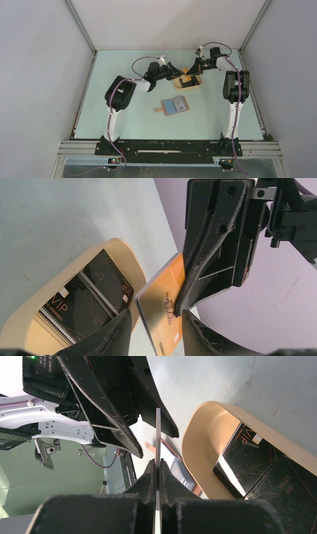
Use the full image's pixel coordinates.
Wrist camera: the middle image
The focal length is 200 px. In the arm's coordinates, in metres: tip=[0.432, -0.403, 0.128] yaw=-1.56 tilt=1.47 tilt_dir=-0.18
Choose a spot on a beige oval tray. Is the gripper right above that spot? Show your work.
Beige oval tray: at (21, 321)
Where the gripper would land: (156, 312)
Error right in the picture ≈ -0.051 m
Error up in the picture ≈ -0.008 m
Picture right, in the arm's axes = (cos(yaw), sin(yaw)) = (cos(-1.56), sin(-1.56)) = (0.011, -1.000)
Picture up, in the arm's axes = (-sin(yaw), cos(yaw)) = (1.000, 0.011)
Move = error right * picture right + error up * picture up = -0.051 * (0.011, -1.000) + (-0.008) * (1.000, 0.011) = (-0.009, 0.051) m
Goal = tip + move = (0.432, -0.403) + (-0.009, 0.051) = (0.423, -0.352) m
Length of the move = sqrt((-0.009)^2 + 0.051^2) = 0.052 m
Lined up (within 0.02 m)? 0.052 >= 0.02, so no
